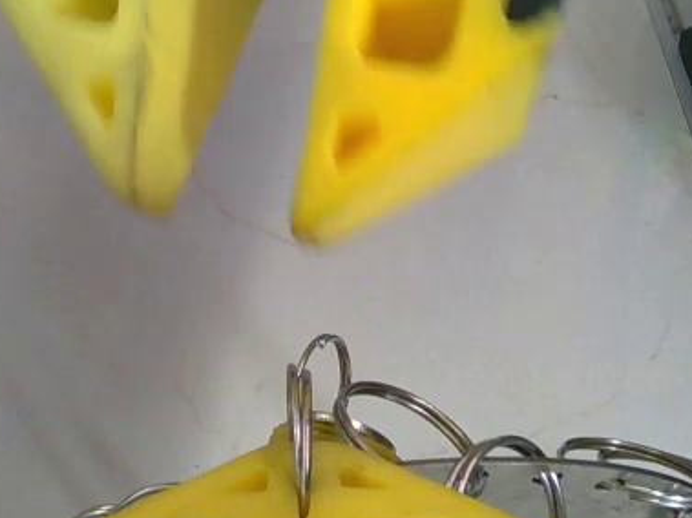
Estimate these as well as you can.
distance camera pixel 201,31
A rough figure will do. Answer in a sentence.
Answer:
The z-distance from the camera to pixel 201,31 is 4 in.
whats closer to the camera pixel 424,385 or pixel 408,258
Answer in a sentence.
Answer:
For pixel 424,385 versus pixel 408,258, closer to the camera is pixel 424,385.
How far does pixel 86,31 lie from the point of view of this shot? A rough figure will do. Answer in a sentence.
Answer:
The camera is separated from pixel 86,31 by 3 in.
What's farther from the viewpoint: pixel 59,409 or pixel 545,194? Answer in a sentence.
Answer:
For pixel 59,409 versus pixel 545,194, the deeper object is pixel 545,194.
